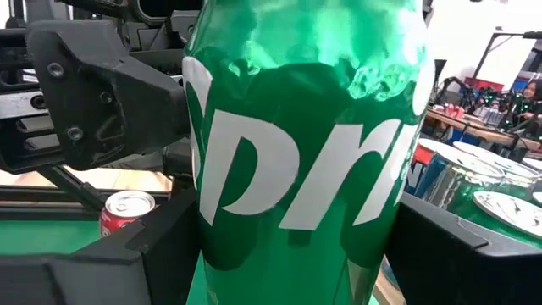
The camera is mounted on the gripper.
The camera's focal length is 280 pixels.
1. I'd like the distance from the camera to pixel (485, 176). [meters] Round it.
Around 0.21 m.
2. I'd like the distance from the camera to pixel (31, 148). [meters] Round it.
Around 0.12 m.
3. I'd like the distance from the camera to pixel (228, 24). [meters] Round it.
Around 0.06 m.
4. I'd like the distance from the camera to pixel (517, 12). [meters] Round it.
Around 3.27 m.
